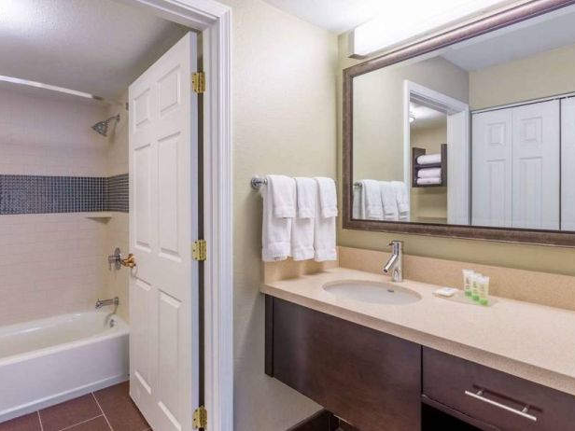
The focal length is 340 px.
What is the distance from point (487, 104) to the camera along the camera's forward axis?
140cm

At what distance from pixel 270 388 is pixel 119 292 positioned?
1739mm

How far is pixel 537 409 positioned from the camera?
83 centimetres

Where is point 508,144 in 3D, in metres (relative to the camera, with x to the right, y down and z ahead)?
(0.85, -0.28, 1.35)

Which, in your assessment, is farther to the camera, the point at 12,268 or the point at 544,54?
the point at 12,268

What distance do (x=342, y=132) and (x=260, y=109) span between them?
543mm

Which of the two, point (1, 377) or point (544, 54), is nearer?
point (544, 54)

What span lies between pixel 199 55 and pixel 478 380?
1557 millimetres

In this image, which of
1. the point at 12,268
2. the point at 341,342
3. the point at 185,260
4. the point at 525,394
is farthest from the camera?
the point at 12,268

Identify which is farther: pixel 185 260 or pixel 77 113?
pixel 77 113

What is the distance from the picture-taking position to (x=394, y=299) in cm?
151

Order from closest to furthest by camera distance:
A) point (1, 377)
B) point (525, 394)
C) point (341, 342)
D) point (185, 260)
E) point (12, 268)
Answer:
point (525, 394) < point (341, 342) < point (185, 260) < point (1, 377) < point (12, 268)

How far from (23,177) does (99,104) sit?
2.87ft

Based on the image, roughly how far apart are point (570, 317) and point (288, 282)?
99cm

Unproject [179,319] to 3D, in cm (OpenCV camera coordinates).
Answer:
(-50, 48, 151)

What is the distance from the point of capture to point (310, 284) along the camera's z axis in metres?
1.52

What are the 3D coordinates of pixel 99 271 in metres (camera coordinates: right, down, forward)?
(-1.72, 0.51, 2.96)

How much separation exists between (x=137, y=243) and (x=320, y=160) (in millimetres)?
1154

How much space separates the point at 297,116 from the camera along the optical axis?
1688mm

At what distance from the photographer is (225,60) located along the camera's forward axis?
137 cm

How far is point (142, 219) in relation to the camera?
1.85m

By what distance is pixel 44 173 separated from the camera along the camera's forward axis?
267cm

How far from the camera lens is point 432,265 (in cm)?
153
